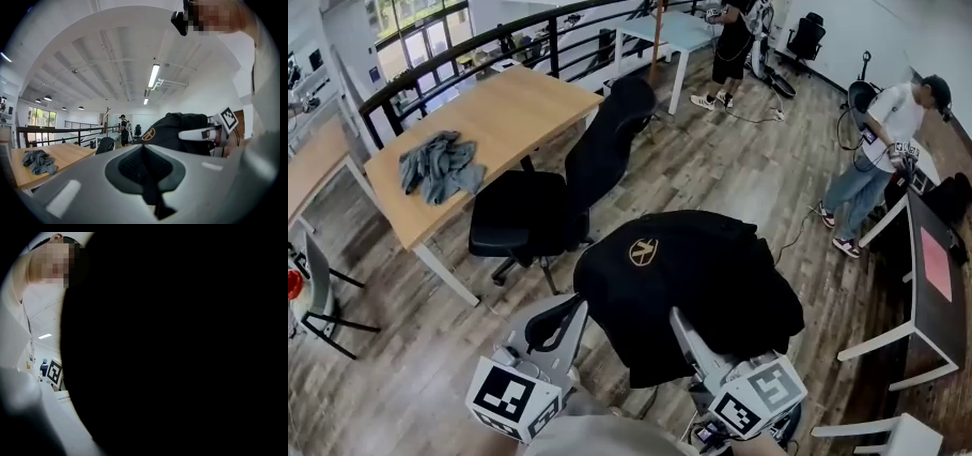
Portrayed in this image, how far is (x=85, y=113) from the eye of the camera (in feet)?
18.760

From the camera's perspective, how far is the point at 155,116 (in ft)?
19.809

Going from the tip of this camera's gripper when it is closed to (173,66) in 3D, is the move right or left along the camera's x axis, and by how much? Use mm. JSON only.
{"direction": "right", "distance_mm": 1156}

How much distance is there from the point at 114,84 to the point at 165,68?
3046mm

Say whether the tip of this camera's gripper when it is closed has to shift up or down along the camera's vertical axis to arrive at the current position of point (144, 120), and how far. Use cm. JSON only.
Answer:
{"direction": "down", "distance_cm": 73.7}

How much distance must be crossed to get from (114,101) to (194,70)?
6.277m

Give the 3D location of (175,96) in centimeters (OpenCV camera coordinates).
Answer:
(188.9, -83.4, 339.3)

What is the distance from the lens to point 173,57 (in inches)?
65.48

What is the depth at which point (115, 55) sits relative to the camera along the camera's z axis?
68.31 inches

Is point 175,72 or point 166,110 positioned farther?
point 166,110

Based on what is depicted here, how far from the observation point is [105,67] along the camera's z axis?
2.346m

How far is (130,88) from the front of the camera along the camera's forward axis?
417.3cm

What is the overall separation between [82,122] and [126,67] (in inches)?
280.76

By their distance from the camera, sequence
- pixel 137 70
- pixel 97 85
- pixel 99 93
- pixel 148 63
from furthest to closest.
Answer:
pixel 99 93 > pixel 97 85 > pixel 137 70 > pixel 148 63

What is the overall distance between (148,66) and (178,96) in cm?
207.7

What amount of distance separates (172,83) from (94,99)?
704.7cm

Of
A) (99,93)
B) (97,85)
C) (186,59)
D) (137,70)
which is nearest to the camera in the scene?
(186,59)

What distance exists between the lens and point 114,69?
233.4cm

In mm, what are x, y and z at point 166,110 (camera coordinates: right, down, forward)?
(1789, -134, 4593)

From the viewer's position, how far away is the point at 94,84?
3784 mm

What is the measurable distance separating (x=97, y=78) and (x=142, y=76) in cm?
230.3

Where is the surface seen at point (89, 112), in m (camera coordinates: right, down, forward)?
(-5.308, 0.035, 5.779)

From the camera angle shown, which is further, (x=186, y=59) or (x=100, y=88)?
(x=100, y=88)

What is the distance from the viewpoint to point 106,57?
1838 millimetres

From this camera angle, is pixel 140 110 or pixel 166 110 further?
pixel 140 110

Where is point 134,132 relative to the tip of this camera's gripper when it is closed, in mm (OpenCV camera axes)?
(-637, 1804, 5573)

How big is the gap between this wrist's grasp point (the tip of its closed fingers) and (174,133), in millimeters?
100
